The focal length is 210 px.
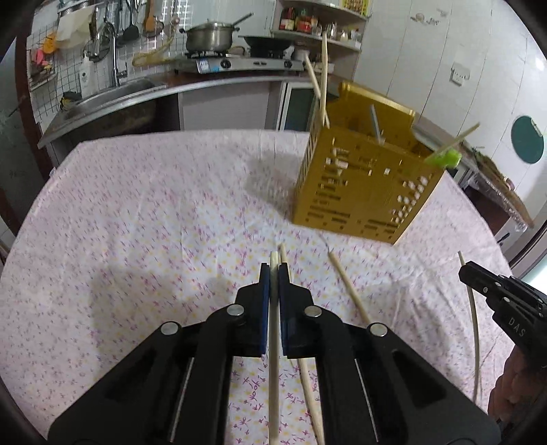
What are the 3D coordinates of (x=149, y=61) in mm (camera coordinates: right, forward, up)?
(-722, 818, 916)

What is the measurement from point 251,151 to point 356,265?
0.249 meters

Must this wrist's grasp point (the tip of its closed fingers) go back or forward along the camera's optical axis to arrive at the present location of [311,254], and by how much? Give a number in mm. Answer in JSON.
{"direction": "forward", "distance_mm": 101}

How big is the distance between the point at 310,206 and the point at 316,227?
0.115ft

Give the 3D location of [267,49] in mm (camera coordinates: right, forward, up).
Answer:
(-32, 969, 1013)

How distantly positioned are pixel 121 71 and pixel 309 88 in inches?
45.00

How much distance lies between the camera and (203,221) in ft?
0.774

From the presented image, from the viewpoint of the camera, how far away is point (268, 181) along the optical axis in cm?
30.6

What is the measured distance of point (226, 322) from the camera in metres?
0.069

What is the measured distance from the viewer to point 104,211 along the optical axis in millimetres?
219

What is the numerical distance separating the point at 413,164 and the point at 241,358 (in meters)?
0.243

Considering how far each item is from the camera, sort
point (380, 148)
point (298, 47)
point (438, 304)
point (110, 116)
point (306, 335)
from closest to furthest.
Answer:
point (306, 335)
point (380, 148)
point (438, 304)
point (110, 116)
point (298, 47)

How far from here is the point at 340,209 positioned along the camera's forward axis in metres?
0.233

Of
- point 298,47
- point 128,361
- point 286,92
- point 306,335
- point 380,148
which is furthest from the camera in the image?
point 298,47

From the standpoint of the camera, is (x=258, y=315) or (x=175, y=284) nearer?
(x=258, y=315)

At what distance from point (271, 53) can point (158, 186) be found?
3.969ft

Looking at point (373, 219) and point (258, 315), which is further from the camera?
point (373, 219)

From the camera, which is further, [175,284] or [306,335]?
[175,284]

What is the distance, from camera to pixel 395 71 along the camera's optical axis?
1.148m

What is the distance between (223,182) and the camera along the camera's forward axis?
0.941 ft

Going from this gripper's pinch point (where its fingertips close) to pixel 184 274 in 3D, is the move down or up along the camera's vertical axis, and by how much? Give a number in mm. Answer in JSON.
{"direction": "down", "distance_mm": 20}

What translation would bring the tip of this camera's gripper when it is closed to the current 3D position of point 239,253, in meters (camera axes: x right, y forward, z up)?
(-0.035, 0.087, -0.002)

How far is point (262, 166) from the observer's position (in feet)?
1.077

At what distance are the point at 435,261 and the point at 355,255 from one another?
0.492ft

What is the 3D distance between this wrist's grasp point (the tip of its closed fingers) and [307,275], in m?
0.092

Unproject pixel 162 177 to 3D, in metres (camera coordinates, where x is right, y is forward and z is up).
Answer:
(-0.163, 0.277, 0.060)

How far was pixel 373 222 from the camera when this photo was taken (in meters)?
0.241
